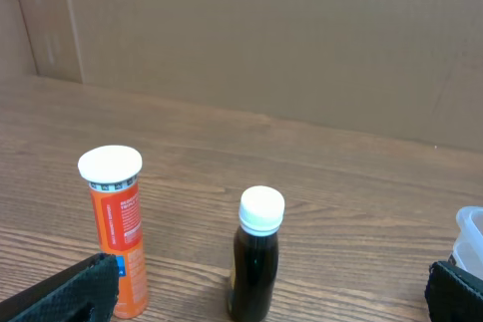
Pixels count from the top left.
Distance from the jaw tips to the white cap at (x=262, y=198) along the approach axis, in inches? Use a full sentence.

Moving straight along its axis, the tool tip reaches the level of the white cap at (x=262, y=198) after 4.3 in.

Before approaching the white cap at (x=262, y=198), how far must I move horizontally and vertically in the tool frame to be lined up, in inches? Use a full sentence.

The in-plane displacement from the gripper axis to the white cap at (x=262, y=198) amounts to 0.2 in to the left and 1.8 in down.

